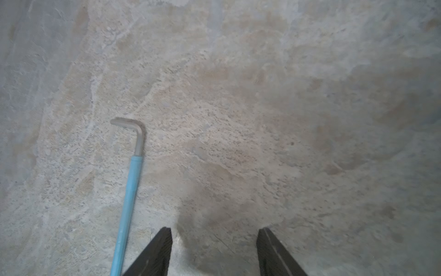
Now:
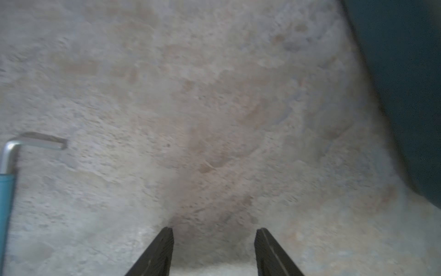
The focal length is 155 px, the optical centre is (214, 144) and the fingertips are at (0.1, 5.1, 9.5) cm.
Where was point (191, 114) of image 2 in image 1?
[318, 112]
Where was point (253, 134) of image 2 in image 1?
[396, 135]
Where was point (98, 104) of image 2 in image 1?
[228, 104]
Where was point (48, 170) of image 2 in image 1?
[184, 160]
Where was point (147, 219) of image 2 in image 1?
[267, 216]
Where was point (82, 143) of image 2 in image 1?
[212, 139]
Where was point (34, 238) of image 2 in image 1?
[169, 216]
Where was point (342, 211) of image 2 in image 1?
out of view
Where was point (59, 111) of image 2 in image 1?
[196, 111]
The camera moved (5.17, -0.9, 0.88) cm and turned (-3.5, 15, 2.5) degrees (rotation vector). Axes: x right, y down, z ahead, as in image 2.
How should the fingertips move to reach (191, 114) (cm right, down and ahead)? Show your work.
In image 1: (318, 112)
Lens distortion: small
Without the rotation = (318, 112) rotated by (3.5, -15, -2.5) degrees = (266, 103)
Shift in x = 266 − 191 = 75 px
Pixels from centre = 266 − 214 = 52 px
Depth = (focal length × move right − pixels from centre × move ahead) ÷ shift = (155 × 5.17 − 52 × 0.88) ÷ 75 = (801.35 − 45.76) ÷ 75 = 755.59 ÷ 75 = 10.1 cm
Right of the camera ≈ -1.5 cm
Down from the camera ≈ -1.8 cm
Offset = (right, down, depth) − fingertips = (-1.5, -1.8, 10.1) − (0.1, 5.1, 9.5) = (-1.6, -6.9, 0.6) cm
If I closed now, would that point be between the fingertips? no
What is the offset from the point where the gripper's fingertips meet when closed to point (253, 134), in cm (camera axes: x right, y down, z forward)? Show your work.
In image 1: (396, 135)
Lens distortion: small
Without the rotation = (396, 135) rotated by (3.5, -15, -2.5) degrees = (321, 123)
Shift in x = 321 − 253 = 68 px
Pixels from centre = 321 − 214 = 107 px
Depth = (focal length × move right − pixels from centre × move ahead) ÷ shift = (155 × 5.17 − 107 × 0.88) ÷ 68 = (801.35 − 94.16) ÷ 68 = 707.19 ÷ 68 = 10.4 cm
Right of the camera = (x − centre x) × depth ÷ focal length = (253 − 214) × 10.4 ÷ 155 = 2.6 cm
Down from the camera = (y − centre y) × depth ÷ focal length = (134 − 144) × 10.4 ÷ 155 = -0.7 cm
Offset = (right, down, depth) − fingertips = (2.6, -0.7, 10.4) − (0.1, 5.1, 9.5) = (2.5, -5.8, 0.9) cm
If I closed now, would that point be between the fingertips? no
